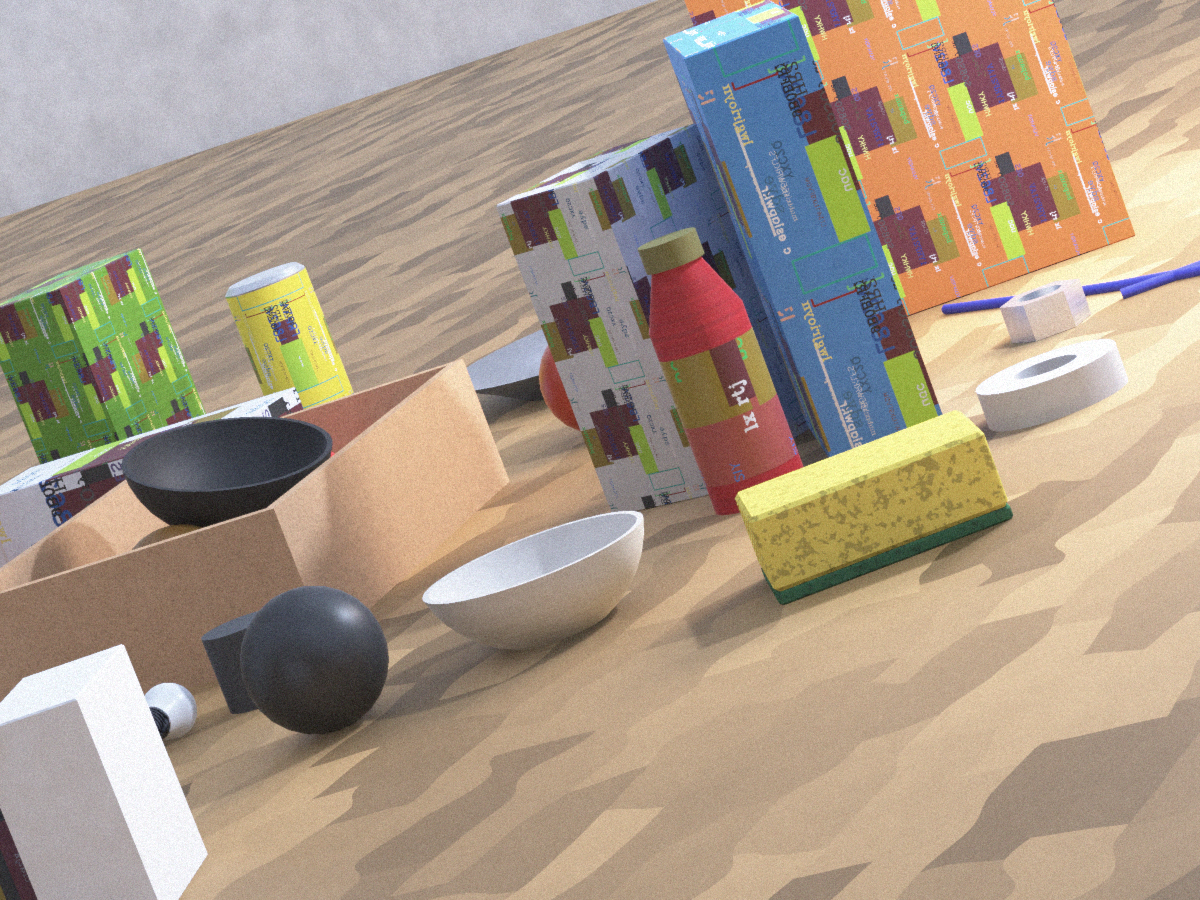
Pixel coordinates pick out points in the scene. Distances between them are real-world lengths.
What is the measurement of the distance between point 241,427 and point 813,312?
0.380 meters

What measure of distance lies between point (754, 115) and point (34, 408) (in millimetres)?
789

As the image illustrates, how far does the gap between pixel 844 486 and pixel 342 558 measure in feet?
1.346

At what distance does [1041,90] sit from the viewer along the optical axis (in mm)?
2332

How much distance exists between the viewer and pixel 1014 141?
7.673 ft

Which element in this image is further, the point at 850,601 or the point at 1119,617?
the point at 850,601

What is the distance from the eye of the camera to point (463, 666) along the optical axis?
1876 mm

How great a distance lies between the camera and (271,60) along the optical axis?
6036mm

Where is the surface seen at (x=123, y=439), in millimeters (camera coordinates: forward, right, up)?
(2540, -296, 7)

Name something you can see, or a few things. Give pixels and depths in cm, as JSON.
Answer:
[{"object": "nut", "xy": [1045, 311], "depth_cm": 213.6}]

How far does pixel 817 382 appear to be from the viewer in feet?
6.590

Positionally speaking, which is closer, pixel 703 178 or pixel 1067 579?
pixel 1067 579

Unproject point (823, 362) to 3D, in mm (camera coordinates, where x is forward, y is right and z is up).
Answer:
(2007, 110, 43)

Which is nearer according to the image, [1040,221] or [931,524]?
[931,524]

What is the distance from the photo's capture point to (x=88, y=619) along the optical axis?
2.073 metres

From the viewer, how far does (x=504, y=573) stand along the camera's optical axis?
1917mm

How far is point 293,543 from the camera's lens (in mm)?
2036

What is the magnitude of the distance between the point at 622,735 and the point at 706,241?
19.98 inches
